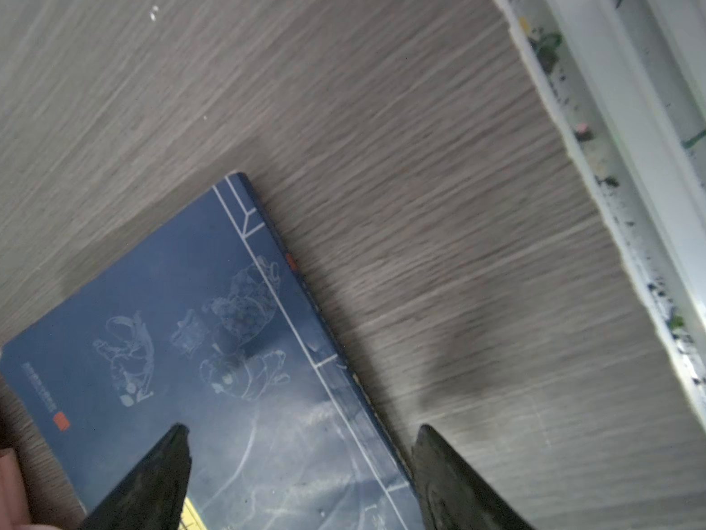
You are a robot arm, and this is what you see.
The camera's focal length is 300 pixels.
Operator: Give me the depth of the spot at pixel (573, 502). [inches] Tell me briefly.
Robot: The depth is 4.5 inches.
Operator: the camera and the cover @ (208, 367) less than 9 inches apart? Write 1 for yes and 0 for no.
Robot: 1
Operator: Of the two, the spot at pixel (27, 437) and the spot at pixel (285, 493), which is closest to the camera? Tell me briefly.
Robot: The spot at pixel (285, 493) is nearer.
